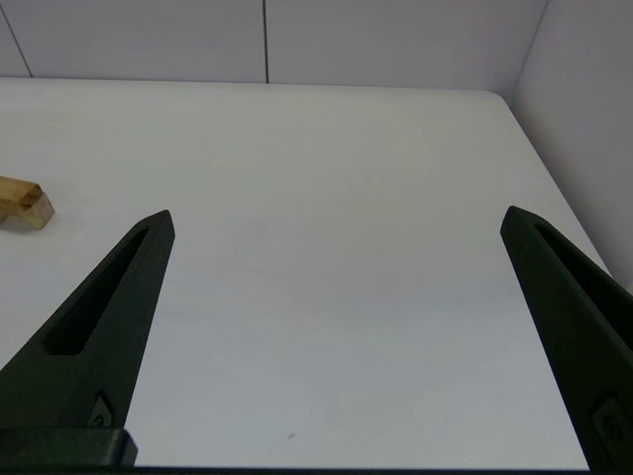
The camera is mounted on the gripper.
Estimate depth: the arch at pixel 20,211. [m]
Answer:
0.404
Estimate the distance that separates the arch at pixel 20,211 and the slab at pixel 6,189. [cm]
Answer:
2.9
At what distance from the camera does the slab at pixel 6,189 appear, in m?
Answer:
0.408
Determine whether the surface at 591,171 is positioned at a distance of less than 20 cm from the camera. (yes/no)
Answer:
no
